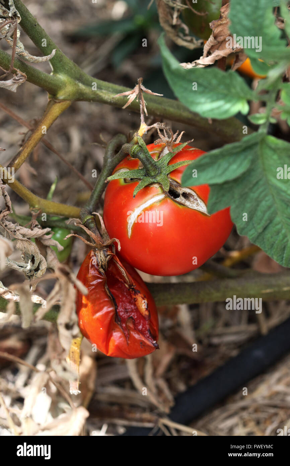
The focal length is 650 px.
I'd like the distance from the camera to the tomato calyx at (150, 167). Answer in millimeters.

337mm

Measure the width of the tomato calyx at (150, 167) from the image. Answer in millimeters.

44mm

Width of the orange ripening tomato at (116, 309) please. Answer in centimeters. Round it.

4cm

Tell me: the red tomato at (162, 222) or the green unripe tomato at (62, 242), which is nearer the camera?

The red tomato

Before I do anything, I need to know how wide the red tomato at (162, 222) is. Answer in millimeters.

69mm

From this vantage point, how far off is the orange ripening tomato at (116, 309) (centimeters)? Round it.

36cm

